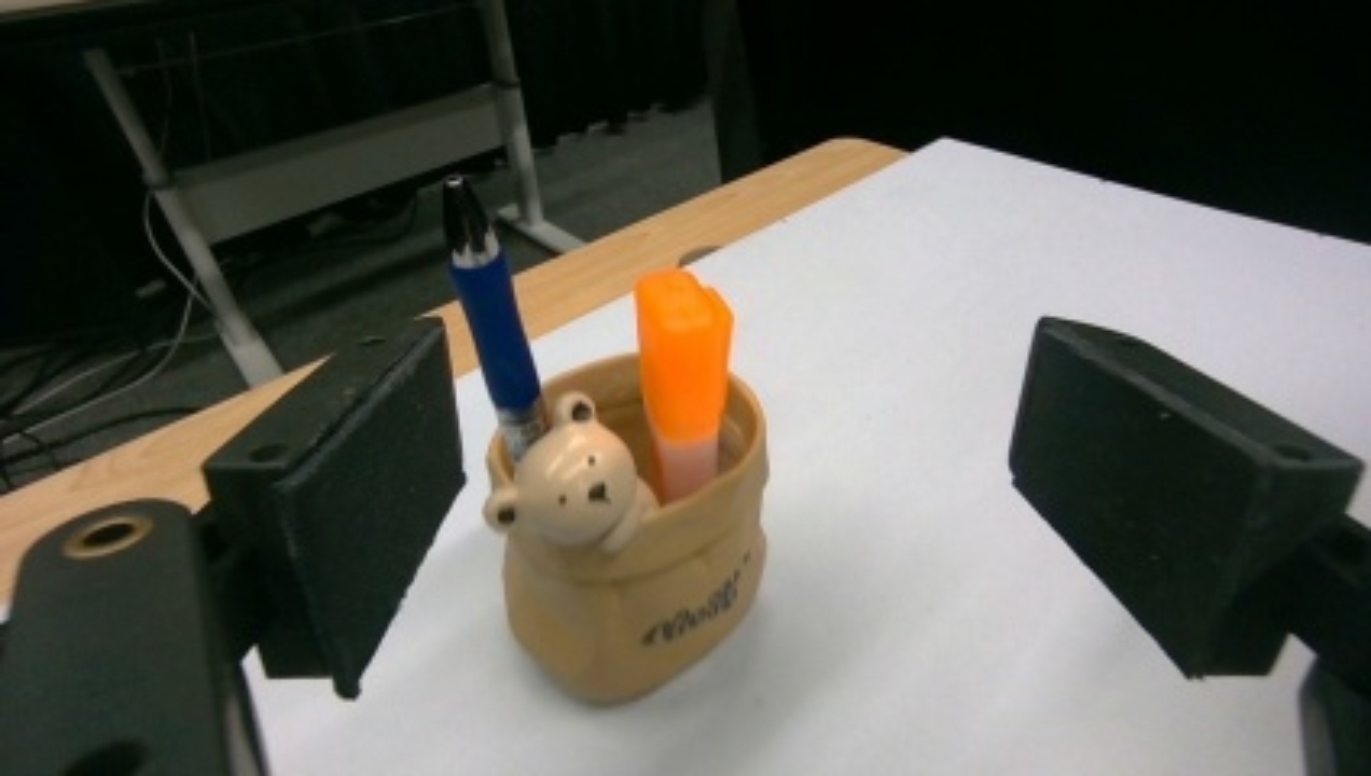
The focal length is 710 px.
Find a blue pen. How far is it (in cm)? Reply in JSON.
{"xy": [476, 266], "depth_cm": 13.6}
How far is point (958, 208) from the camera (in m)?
0.466
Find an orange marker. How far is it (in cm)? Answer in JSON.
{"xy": [683, 308], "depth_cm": 15.7}
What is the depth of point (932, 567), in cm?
24.9
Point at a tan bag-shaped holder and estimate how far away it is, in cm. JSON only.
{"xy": [622, 615], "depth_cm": 18.7}
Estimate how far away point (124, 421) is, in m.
1.383
